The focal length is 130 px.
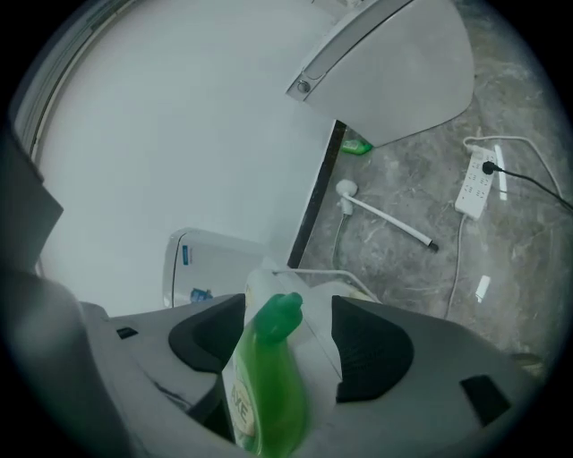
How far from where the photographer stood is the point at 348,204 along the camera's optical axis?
27.02 inches

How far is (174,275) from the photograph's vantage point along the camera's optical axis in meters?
0.316

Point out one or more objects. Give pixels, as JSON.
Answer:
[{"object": "power strip", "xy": [471, 185]}]

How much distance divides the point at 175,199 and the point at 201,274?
537mm

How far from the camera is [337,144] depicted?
2.766 feet

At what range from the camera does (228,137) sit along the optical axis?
25.13 inches

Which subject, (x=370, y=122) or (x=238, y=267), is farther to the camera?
(x=370, y=122)

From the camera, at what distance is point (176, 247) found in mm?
308

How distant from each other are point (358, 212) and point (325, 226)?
0.250 meters

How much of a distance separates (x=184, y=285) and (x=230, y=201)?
51.0 centimetres

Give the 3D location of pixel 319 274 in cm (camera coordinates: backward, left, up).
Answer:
(-81.0, -20.8, -28.8)

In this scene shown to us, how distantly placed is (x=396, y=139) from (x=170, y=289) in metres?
1.097

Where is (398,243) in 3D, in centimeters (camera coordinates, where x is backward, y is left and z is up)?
(-46.3, -46.5, -6.4)

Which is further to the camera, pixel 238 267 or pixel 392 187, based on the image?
pixel 392 187

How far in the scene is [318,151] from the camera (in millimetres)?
843

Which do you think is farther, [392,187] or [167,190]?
[167,190]

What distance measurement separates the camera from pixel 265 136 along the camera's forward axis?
706mm

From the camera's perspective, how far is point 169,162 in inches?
21.87
